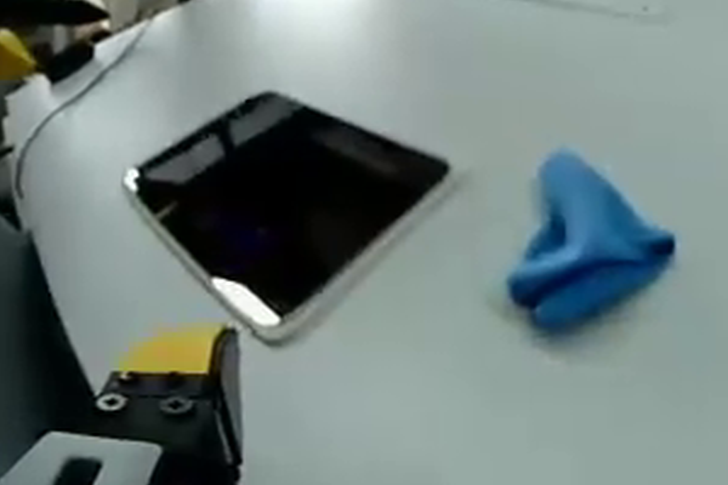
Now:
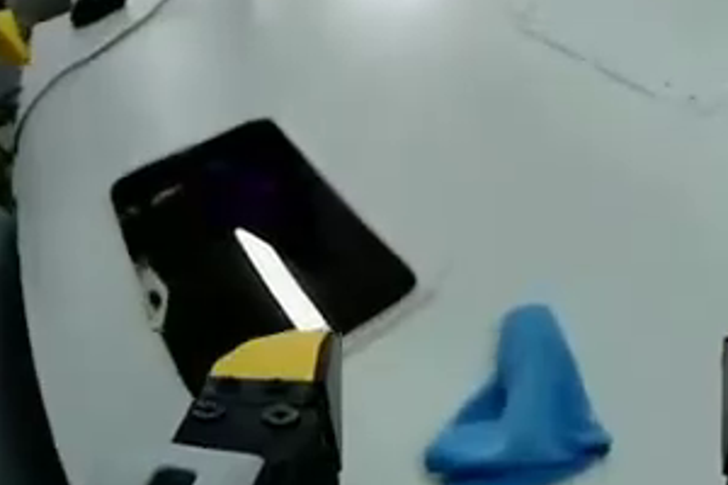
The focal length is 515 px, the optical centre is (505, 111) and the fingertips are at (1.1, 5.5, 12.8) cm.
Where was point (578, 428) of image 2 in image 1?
[640, 233]
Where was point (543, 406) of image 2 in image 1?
[603, 217]
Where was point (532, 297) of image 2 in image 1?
[559, 147]
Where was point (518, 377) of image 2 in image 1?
[570, 205]
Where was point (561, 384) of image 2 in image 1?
[612, 203]
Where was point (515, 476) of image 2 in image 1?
[596, 279]
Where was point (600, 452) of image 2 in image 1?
[667, 251]
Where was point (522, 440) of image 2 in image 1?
[595, 241]
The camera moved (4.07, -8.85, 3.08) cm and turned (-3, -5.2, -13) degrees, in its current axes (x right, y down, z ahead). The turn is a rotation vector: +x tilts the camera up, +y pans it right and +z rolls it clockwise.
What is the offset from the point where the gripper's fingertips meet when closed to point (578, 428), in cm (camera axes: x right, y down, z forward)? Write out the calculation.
In image 1: (640, 233)
Lens distortion: too large to triangulate
Estimated depth ≈ 21.5 cm
Right of the camera ≈ 3.6 cm
Down from the camera ≈ 15.4 cm
Offset = (right, down, depth) - fingertips = (3.6, 15.4, 21.5) - (1.1, 5.5, 12.8) = (2.5, 9.9, 8.7) cm
Between the fingers? no
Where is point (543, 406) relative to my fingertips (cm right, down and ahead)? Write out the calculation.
In image 1: (603, 217)
Lens distortion: too large to triangulate
Estimated depth ≈ 21.6 cm
Right of the camera ≈ 1.8 cm
Down from the camera ≈ 14.1 cm
Offset = (right, down, depth) - fingertips = (1.8, 14.1, 21.6) - (1.1, 5.5, 12.8) = (0.7, 8.6, 8.8) cm
Between the fingers? no
